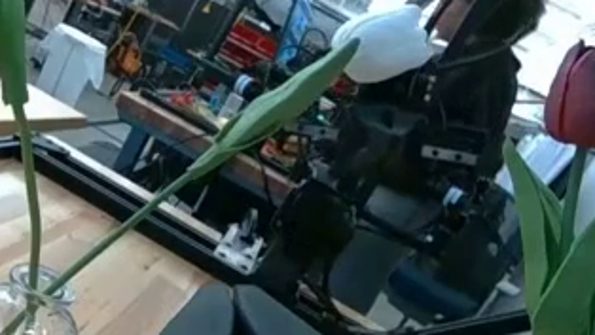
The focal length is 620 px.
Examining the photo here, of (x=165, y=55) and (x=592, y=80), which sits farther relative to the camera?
(x=165, y=55)

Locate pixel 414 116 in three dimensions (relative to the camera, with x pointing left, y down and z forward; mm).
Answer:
(-100, -45, 580)

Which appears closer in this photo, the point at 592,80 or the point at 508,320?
the point at 592,80

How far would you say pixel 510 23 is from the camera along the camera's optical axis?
0.57m

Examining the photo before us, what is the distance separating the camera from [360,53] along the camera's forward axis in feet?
1.07

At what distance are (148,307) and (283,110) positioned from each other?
0.32 metres

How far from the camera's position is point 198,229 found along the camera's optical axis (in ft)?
2.63

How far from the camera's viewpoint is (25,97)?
0.751ft

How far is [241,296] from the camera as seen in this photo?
0.323ft

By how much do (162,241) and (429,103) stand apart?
13.61 inches

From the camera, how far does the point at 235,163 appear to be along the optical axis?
5.744 feet

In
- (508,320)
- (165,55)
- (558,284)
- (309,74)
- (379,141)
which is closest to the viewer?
(558,284)

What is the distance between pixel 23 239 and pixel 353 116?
0.33 m

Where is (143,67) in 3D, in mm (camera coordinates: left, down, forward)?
(1306, -851, 5109)

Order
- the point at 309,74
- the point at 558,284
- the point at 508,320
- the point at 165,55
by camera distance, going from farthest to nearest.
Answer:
the point at 165,55 → the point at 508,320 → the point at 309,74 → the point at 558,284

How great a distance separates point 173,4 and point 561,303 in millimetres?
5147

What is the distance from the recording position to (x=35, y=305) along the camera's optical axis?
286mm

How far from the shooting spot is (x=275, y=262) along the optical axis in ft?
2.42

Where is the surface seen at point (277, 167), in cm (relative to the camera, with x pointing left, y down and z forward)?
(6.5, 0.1, 183.9)

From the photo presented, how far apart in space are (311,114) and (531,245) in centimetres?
32.7

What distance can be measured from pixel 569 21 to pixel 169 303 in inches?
169.30

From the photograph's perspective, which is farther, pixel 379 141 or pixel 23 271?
pixel 379 141

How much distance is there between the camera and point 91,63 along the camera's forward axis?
4789mm
